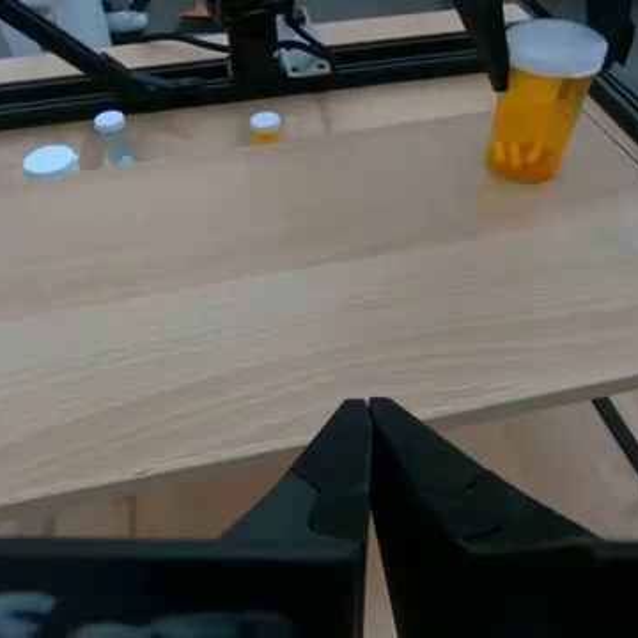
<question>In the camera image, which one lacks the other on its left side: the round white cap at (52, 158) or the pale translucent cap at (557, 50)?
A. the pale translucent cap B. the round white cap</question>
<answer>B.</answer>
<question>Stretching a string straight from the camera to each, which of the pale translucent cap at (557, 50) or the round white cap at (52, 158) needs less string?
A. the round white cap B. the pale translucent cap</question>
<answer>B.</answer>
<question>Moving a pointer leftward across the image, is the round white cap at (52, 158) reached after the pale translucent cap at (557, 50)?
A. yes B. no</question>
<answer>A.</answer>
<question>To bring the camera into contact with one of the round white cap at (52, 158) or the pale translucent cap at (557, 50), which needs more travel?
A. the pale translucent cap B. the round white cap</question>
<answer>B.</answer>
